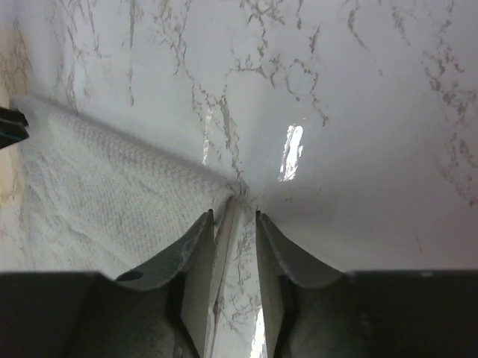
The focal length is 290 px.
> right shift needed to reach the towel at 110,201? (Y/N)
N
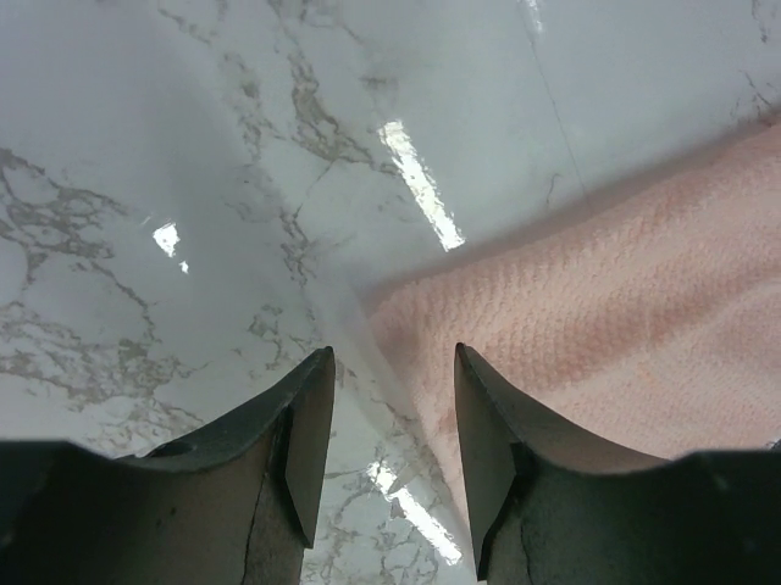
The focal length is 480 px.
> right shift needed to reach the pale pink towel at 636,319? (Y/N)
Y
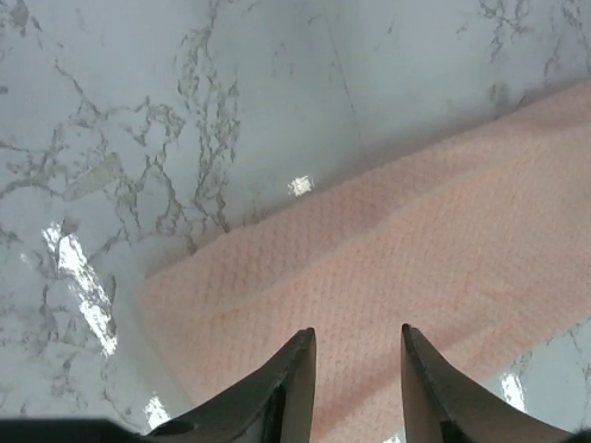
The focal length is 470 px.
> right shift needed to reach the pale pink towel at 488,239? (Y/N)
Y
